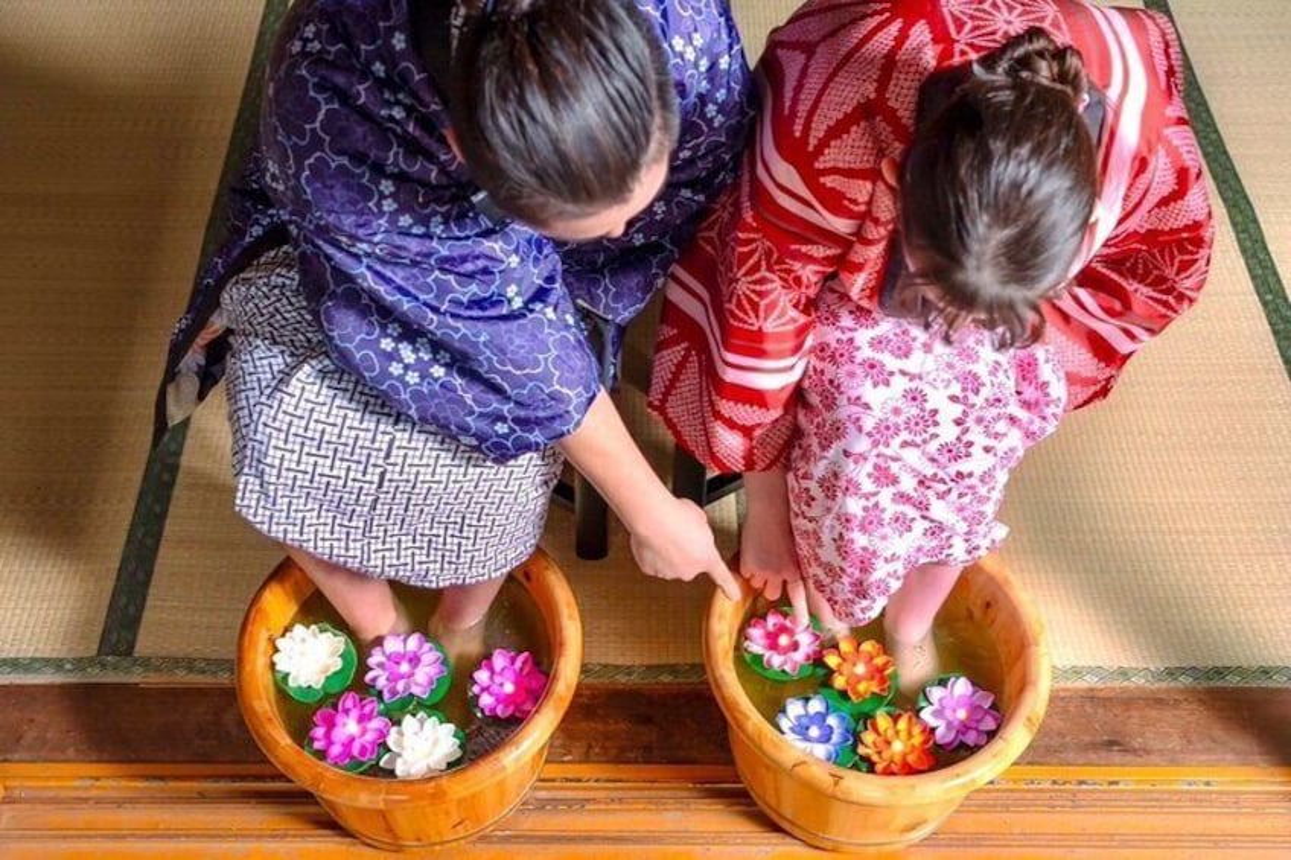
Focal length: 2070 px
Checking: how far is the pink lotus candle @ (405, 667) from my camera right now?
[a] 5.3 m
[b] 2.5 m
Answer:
[b] 2.5 m
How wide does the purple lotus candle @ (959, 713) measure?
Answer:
0.1 m
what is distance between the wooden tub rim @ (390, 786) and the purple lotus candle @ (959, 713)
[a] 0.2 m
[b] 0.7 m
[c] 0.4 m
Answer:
[b] 0.7 m
